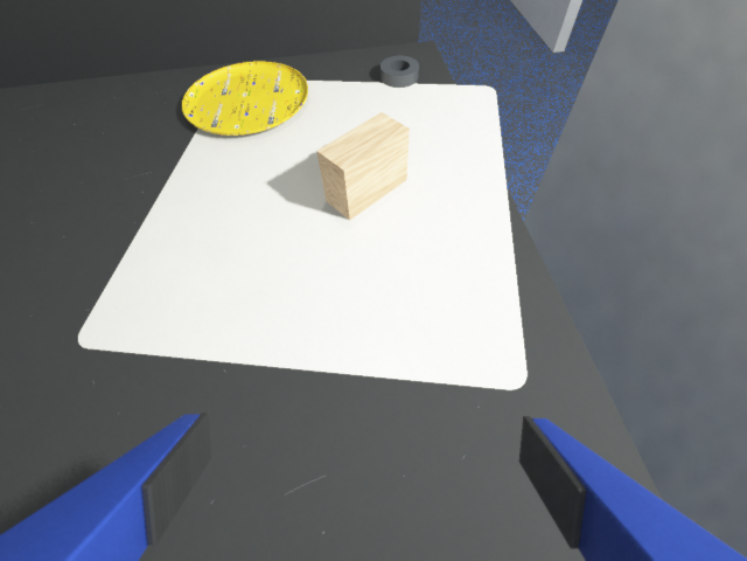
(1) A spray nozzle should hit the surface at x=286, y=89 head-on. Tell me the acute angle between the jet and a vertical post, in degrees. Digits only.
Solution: 0
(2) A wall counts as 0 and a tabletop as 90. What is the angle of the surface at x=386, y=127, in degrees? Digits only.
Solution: 90
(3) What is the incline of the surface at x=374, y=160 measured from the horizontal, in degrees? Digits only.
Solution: 90
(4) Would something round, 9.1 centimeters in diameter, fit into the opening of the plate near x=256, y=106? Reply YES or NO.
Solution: YES
